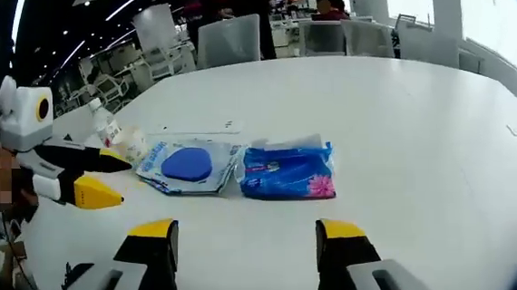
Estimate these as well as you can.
Q1. Grasp planning: width of the blue tissue packet near <287, 173>? No need to be exact.
A1. 0.07 meters.

Q2. Which has the larger distance to the camera, the blue tissue packet near <287, 173> or the small bottle near <109, 130>?
A2. The small bottle.

